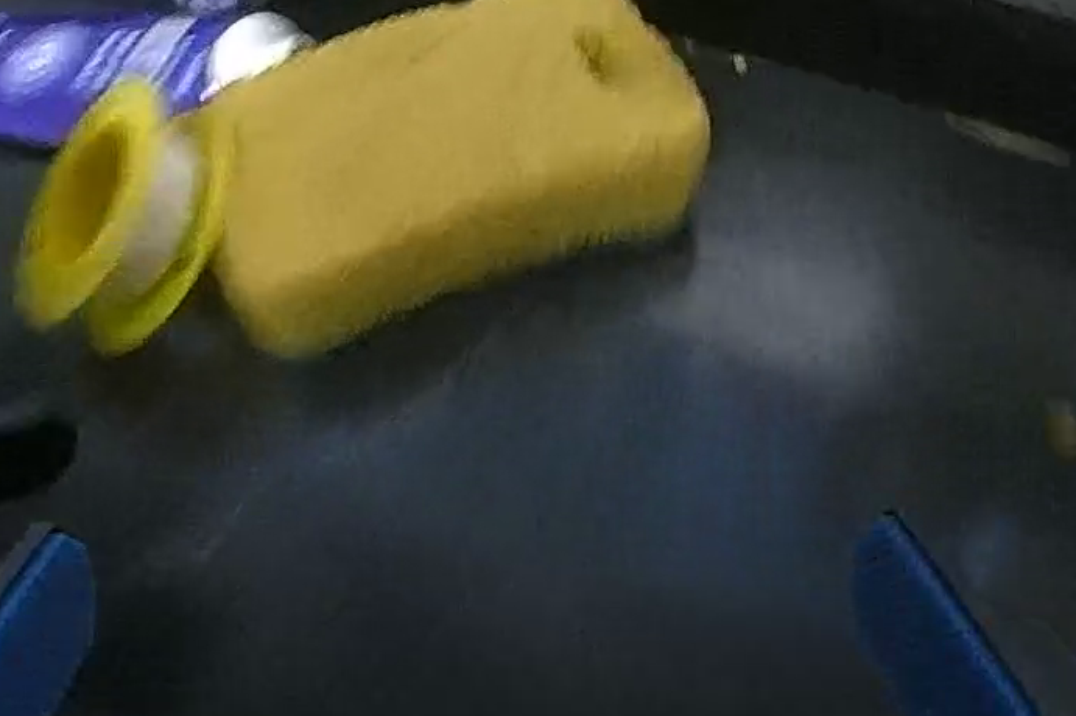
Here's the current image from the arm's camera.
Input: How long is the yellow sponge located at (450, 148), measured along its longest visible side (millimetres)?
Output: 101
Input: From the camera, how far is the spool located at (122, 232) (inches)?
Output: 6.8
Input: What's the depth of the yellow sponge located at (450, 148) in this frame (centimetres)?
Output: 18.5
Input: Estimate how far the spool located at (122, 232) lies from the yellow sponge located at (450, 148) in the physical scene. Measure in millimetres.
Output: 66
